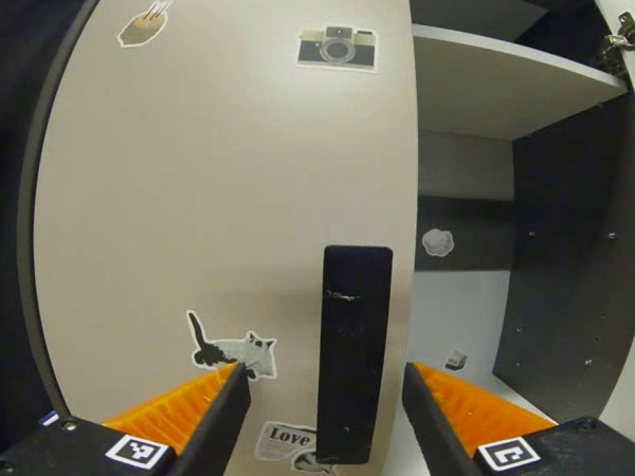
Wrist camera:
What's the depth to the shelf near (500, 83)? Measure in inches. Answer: ~10.2 in.
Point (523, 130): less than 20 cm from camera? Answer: No.
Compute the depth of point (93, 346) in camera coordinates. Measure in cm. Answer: ~17.8 cm.
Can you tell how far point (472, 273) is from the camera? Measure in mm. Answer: ~481 mm.
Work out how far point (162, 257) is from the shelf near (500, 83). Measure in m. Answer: ~0.328 m.
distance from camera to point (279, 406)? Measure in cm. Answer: ~18.0 cm.
